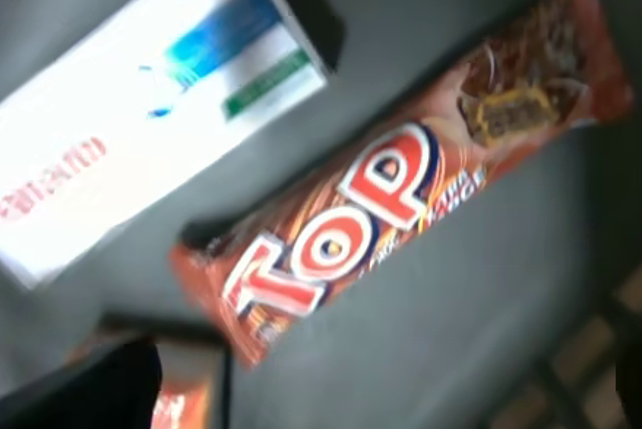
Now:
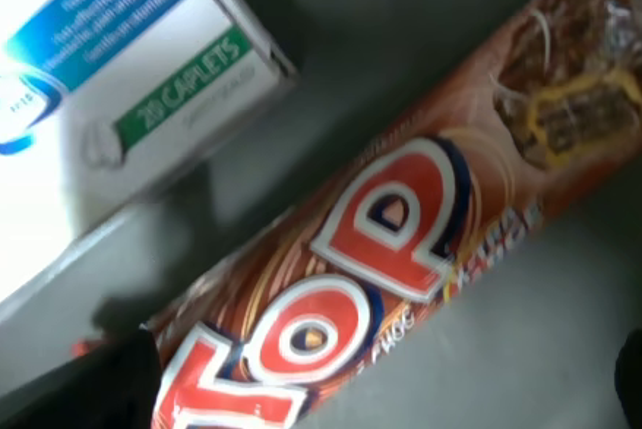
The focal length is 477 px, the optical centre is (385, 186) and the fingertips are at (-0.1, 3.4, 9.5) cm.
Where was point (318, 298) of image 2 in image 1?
[339, 221]
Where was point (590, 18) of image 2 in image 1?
[520, 54]
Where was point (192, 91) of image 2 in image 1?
[270, 86]
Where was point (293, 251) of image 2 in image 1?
[325, 188]
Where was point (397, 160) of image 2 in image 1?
[393, 135]
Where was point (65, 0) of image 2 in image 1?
[200, 27]
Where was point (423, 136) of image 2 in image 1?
[411, 121]
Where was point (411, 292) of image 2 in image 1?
[398, 221]
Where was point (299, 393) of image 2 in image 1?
[320, 286]
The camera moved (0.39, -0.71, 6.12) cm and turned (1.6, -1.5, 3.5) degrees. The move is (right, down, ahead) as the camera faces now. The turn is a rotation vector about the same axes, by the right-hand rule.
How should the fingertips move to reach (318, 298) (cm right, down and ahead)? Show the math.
In image 1: (339, 221)
Lens distortion: small
Without the rotation = (339, 221) rotated by (-1.6, 1.5, -3.5) degrees = (354, 237)
Disparity in y = 237 - 298 = -61 px
Pixels from centre = 237 - 186 = 51 px
Depth = (focal length * move down - pixels from centre * move ahead) / disparity = (477 * (-0.71) - 51 * 6.12) / (-61) = (-338.67 - 312.12) / (-61) = -650.79 / (-61) = 10.7 cm
Right of the camera = (x - centre x) * depth / focal length = (318 - 385) * 10.7 / 477 = -1.5 cm
Down from the camera = (y - centre y) * depth / focal length = (298 - 186) * 10.7 / 477 = 2.5 cm
From the fingertips = (right, down, depth) - fingertips = (-1.5, 2.5, 10.7) - (-0.1, 3.4, 9.5) = (-1.4, -0.9, 1.2) cm
Between the fingers? maybe
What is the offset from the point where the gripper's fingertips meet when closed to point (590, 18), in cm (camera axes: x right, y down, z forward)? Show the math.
In image 1: (520, 54)
Lens distortion: small
Without the rotation = (520, 54) rotated by (-1.6, 1.5, -3.5) degrees = (525, 59)
Disparity in x = 525 - 590 = -65 px
Pixels from centre = 525 - 385 = 140 px
Depth = (focal length * move right - pixels from centre * move ahead) / disparity = (477 * 0.39 - 140 * 6.12) / (-65) = (186.03 - 856.8) / (-65) = -670.77 / (-65) = 10.3 cm
Right of the camera = (x - centre x) * depth / focal length = (590 - 385) * 10.3 / 477 = 4.4 cm
Down from the camera = (y - centre y) * depth / focal length = (18 - 186) * 10.3 / 477 = -3.6 cm
From the fingertips = (right, down, depth) - fingertips = (4.4, -3.6, 10.3) - (-0.1, 3.4, 9.5) = (4.5, -7.0, 0.8) cm
Between the fingers? no
